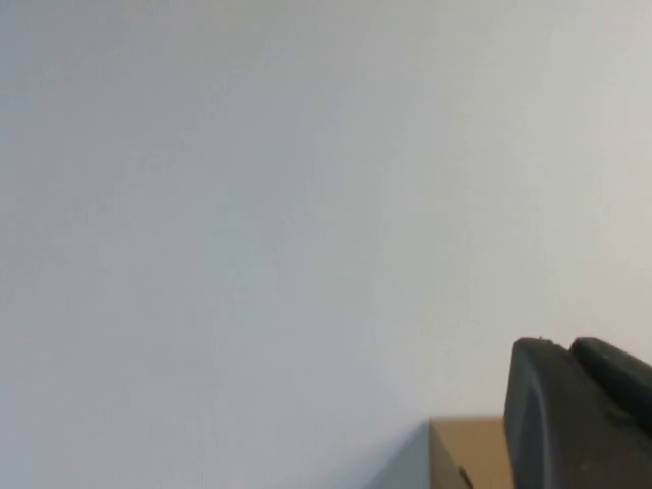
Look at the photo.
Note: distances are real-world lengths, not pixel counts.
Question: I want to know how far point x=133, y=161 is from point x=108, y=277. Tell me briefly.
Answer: Around 8.6 cm.

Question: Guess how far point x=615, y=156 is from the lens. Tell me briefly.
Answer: 45.5 cm, roughly.

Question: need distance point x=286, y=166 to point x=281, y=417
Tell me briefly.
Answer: Looks like 18.7 cm.

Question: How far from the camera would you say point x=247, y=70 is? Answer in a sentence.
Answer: It's about 43.9 cm away.

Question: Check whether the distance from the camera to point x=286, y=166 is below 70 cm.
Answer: yes

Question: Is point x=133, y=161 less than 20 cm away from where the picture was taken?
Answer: no

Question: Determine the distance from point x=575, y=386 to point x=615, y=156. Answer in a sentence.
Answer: That's roughly 41.3 cm.

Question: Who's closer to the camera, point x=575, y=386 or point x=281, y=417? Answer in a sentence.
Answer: Point x=575, y=386 is closest.

